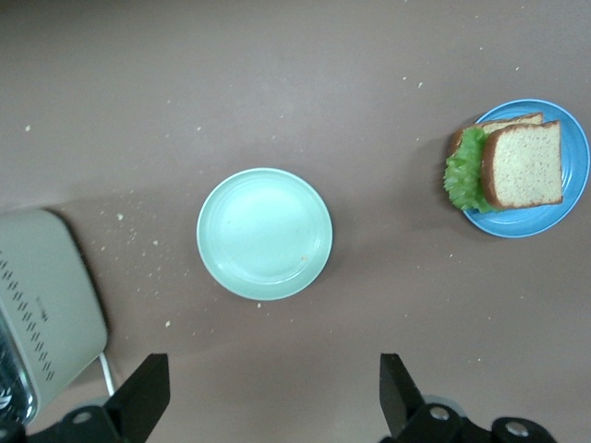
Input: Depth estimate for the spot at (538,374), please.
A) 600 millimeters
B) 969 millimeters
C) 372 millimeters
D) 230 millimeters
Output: A
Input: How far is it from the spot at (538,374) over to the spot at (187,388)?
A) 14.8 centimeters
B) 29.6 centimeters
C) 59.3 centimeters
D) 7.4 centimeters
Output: C
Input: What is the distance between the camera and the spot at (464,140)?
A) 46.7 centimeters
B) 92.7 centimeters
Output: A
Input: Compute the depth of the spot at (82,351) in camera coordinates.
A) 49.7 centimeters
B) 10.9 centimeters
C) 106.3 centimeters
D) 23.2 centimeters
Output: A
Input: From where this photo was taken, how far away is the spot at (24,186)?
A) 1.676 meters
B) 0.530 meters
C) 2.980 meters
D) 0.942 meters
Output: B
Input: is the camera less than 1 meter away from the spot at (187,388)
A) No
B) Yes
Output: B
